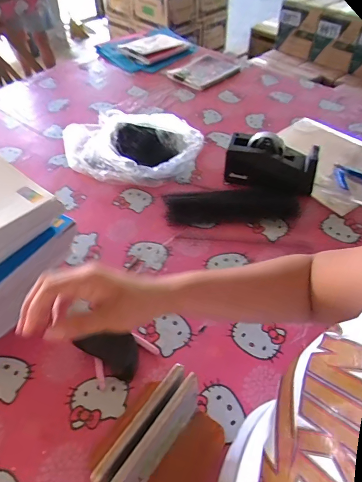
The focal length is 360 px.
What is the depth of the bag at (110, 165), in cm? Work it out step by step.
Opposite edges: (62, 136), (203, 147)
True size ≈ 34.9 cm
Size in the image = √((203 − 62)² + (147 − 136)²) = 141 px
Distance = focal length × true size ÷ size in the image = 360 × 34.9 ÷ 141 = 89.1 cm
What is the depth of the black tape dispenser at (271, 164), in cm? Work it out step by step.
Opposite edges: (225, 156), (316, 171)
True size ≈ 20.6 cm
Size in the image = √((316 − 225)² + (171 − 156)²) = 92 px
Distance = focal length × true size ÷ size in the image = 360 × 20.6 ÷ 92 = 80.6 cm
